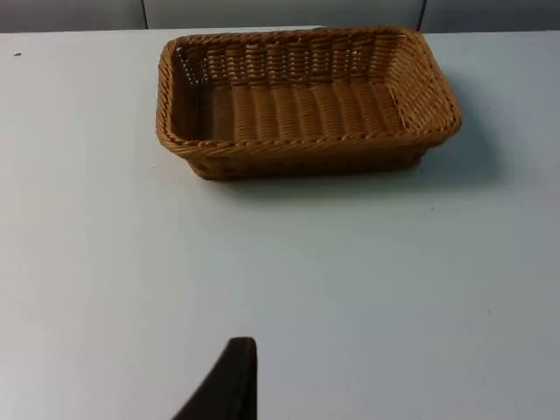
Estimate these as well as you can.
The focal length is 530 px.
the basket at <306, 101> tip-to-tip length: 11.7 in
